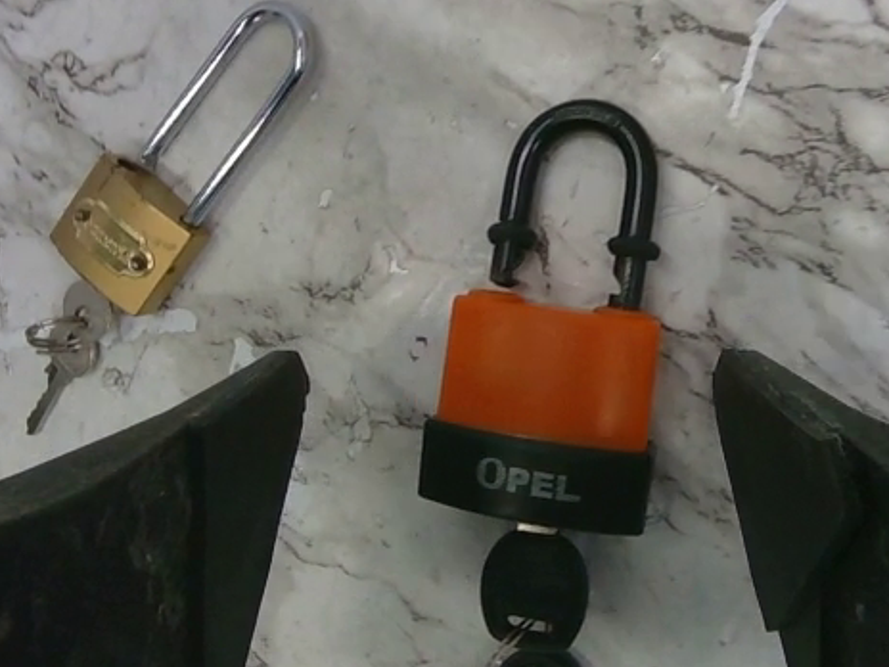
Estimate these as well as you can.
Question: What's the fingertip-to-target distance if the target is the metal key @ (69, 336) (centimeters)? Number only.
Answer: 11.9

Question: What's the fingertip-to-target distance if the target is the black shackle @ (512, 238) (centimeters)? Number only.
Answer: 2.6

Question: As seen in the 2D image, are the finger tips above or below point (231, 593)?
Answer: above

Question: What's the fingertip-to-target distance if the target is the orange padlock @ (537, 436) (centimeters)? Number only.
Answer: 1.5

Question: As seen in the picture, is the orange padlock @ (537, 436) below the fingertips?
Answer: yes

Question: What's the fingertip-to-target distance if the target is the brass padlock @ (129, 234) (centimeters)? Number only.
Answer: 9.5

